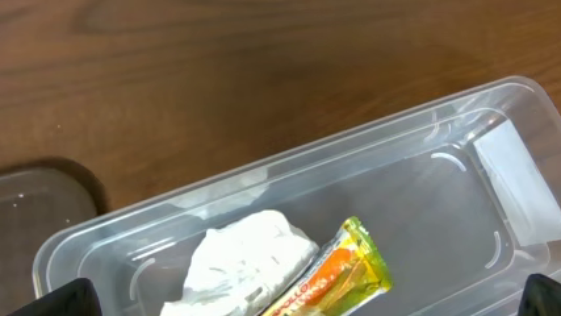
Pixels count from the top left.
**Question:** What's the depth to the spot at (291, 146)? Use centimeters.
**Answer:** 35.1 centimeters

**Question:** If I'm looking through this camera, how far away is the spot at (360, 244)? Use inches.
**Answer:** 11.1 inches

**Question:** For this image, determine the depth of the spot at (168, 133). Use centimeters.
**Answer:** 34.9 centimeters

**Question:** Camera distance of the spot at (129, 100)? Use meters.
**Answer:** 0.356 meters

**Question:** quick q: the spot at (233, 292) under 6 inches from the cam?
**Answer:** no

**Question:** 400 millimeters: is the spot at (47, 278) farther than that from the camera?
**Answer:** no

